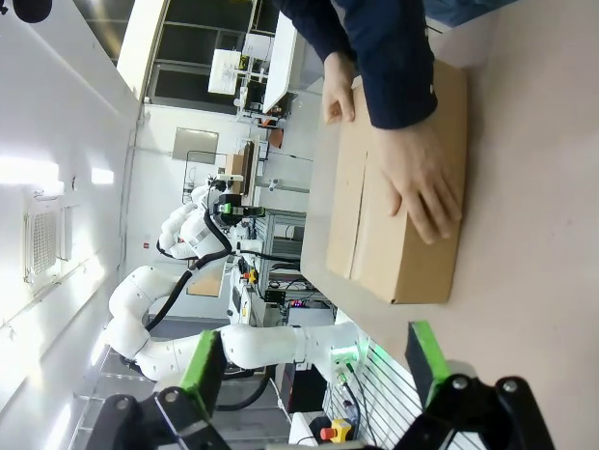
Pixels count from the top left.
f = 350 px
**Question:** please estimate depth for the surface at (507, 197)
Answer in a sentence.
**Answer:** The camera is separated from the surface at (507, 197) by 38 cm.

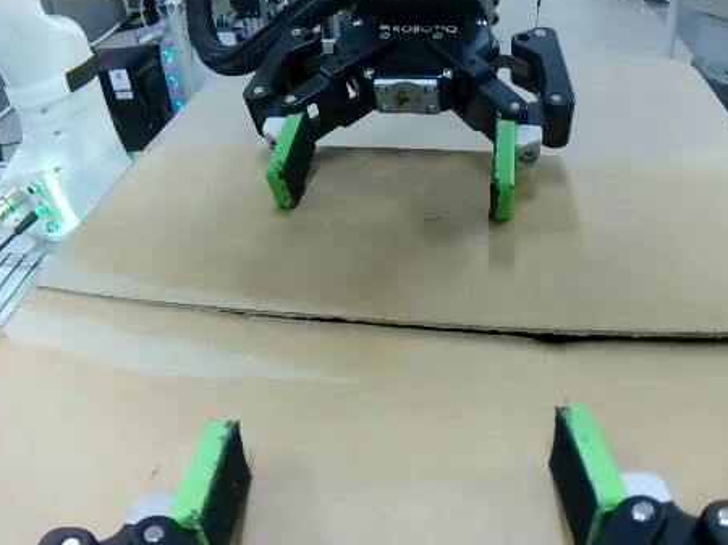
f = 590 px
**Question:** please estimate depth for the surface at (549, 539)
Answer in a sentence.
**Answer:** The camera is separated from the surface at (549, 539) by 22 cm.

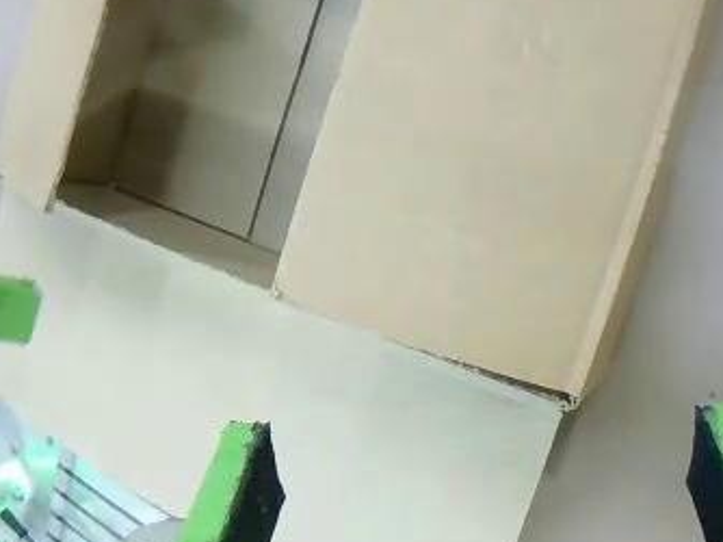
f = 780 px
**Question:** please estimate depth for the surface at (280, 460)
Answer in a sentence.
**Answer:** The camera is separated from the surface at (280, 460) by 35 cm.

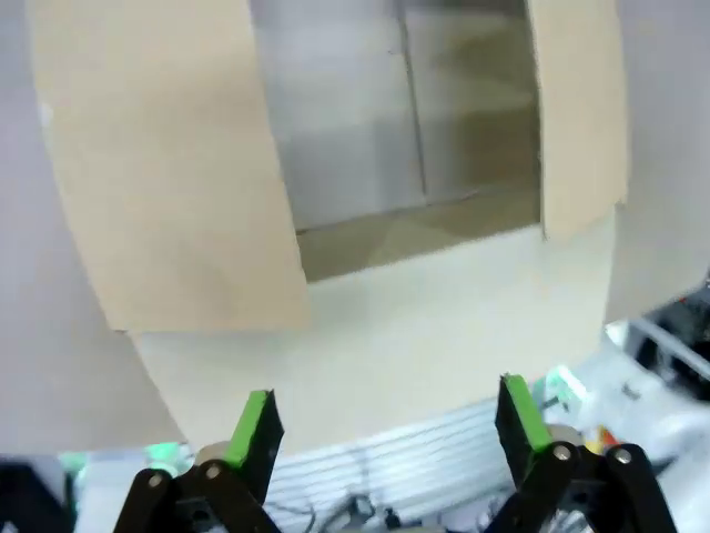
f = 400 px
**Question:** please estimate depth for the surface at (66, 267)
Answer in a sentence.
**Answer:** The camera is separated from the surface at (66, 267) by 27 cm.

